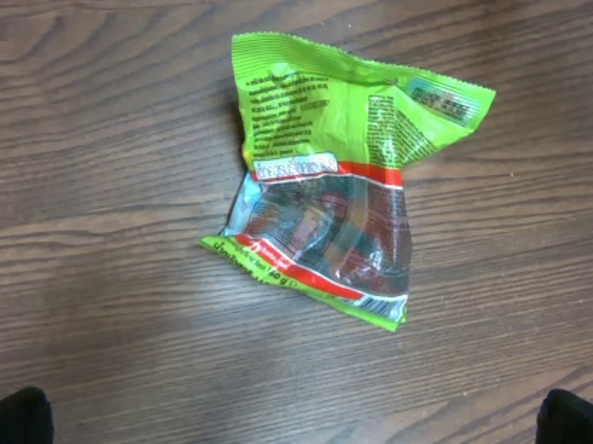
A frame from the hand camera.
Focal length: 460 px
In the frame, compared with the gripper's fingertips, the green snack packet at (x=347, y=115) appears higher.
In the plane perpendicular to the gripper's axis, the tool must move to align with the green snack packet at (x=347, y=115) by 3.2 cm to the right and 2.9 cm up.
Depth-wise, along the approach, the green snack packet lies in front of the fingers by 18.4 cm.
